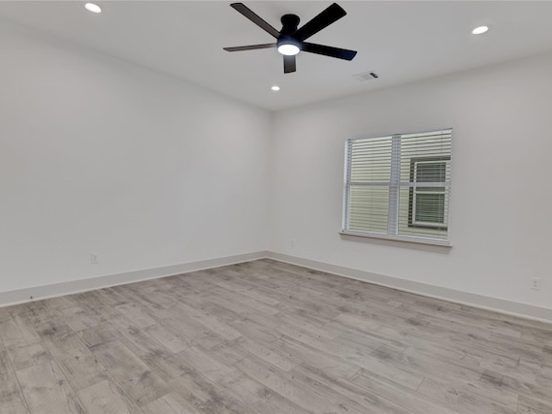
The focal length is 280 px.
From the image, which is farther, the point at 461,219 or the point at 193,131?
the point at 193,131

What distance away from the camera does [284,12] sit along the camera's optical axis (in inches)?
99.4

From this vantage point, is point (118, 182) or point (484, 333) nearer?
point (484, 333)

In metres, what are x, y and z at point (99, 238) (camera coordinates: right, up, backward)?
(-2.21, -0.40, -3.66)

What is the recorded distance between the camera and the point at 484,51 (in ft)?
9.61

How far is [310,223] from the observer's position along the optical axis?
16.4 ft

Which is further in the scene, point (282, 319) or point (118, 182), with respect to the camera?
point (118, 182)

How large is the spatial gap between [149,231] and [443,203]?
403 cm

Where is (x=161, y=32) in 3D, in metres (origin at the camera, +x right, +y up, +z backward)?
(-1.18, 1.81, -3.00)

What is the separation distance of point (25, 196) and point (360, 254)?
425 cm

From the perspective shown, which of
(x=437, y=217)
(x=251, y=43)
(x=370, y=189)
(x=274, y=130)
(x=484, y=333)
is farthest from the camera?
(x=274, y=130)

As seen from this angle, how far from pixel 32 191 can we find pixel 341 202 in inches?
157

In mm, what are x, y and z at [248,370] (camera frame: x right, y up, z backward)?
(-189, -1160, -2015)

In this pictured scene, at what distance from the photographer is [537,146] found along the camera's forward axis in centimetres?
292

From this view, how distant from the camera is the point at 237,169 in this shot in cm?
516

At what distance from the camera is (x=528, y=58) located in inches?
117

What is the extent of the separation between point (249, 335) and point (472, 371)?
1751 millimetres

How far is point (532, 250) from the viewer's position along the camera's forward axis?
9.68 feet

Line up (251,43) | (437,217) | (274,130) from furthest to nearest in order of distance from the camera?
(274,130) > (437,217) > (251,43)

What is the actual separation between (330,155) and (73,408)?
4.24m

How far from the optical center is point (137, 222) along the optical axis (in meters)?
3.99

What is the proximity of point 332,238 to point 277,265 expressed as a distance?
3.69 feet

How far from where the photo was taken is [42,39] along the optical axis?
126 inches
